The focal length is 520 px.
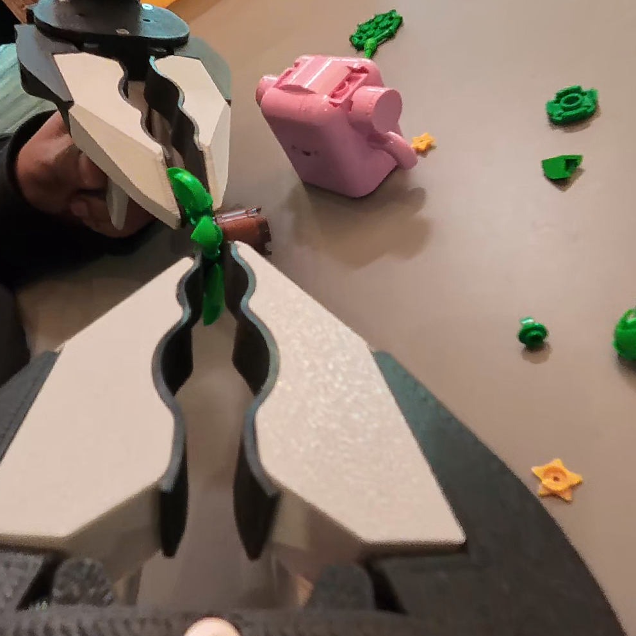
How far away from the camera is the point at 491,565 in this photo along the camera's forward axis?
0.068 meters

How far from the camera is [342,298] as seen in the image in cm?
20.8

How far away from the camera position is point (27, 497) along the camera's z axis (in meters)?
0.063

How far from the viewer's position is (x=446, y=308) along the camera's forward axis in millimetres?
188

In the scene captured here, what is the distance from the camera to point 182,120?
0.188 metres

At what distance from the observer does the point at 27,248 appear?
1.022 feet

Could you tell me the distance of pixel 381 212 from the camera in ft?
0.740

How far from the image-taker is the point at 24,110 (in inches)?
117.34
